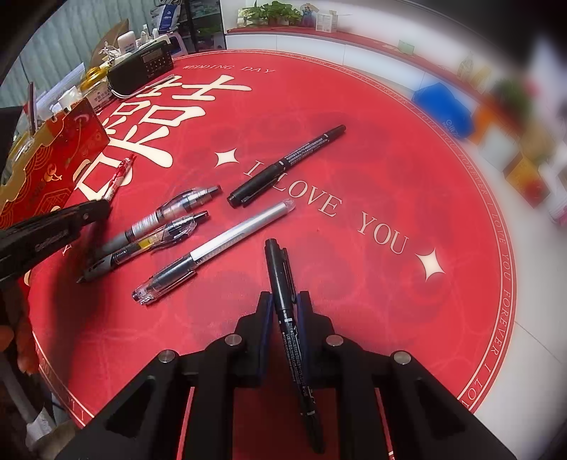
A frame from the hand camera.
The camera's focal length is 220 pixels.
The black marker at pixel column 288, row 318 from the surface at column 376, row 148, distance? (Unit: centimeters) 18.1
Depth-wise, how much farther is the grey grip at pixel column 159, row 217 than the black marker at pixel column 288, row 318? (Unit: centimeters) 3.6
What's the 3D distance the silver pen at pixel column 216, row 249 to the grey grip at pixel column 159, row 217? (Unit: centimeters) 5.8
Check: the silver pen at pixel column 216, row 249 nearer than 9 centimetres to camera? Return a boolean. false
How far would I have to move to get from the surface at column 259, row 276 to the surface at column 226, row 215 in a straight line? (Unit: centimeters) 5.4
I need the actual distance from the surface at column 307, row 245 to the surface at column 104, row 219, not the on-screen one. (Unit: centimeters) 19.3
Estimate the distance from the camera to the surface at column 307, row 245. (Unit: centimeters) 14.7
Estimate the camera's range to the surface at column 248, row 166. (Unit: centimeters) 17.9
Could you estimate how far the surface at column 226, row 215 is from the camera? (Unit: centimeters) 15.8
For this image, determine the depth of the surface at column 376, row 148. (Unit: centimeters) 19.2
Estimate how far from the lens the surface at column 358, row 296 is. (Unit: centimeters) 13.1
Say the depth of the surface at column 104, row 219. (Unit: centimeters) 15.8
